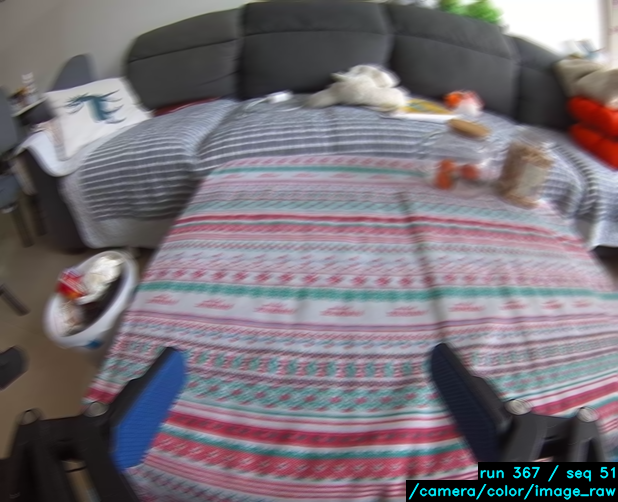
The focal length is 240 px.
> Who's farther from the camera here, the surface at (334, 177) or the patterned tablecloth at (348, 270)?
the surface at (334, 177)
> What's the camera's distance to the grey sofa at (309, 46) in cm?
80.2 cm
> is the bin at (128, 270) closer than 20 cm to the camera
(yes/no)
no
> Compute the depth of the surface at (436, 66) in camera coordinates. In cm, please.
81.4 cm
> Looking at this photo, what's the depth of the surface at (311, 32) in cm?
78.6 cm
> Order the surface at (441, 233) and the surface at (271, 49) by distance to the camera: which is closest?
the surface at (441, 233)
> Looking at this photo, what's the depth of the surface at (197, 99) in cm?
89.7 cm
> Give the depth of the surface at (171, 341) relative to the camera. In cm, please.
25.6 cm
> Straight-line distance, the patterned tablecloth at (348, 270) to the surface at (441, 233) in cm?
16.8 cm
